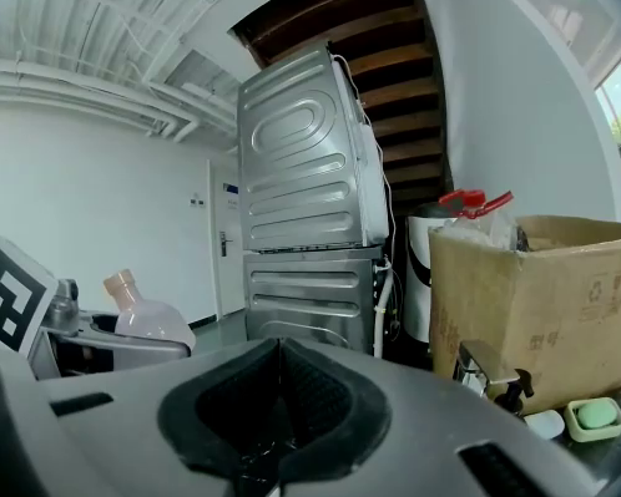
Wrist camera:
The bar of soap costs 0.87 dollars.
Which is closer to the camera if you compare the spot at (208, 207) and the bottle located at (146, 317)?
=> the bottle located at (146, 317)
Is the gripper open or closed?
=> The gripper looks closed, with its fingertips meeting.
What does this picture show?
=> A wide-angle view past a gripper shows a room with stacked silver metal appliance-like units, a cardboard box on the right, a pale pinkish bottle on the left and a green bar of soap in a dish.
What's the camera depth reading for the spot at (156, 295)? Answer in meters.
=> 1.470 meters
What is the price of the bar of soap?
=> 0.87 dollars
